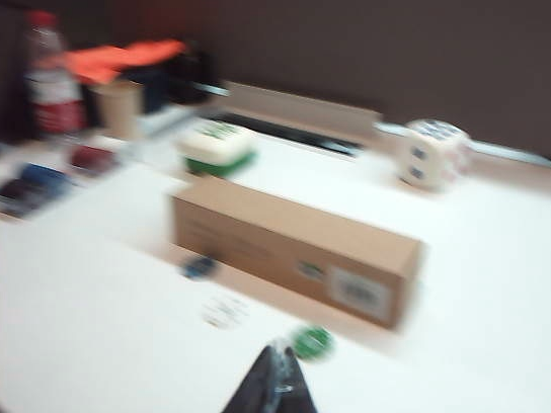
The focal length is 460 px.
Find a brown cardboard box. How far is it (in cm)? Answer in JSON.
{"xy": [357, 266], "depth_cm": 42.9}
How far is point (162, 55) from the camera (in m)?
0.98
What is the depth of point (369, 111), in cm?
83.8
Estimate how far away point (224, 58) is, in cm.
100.9
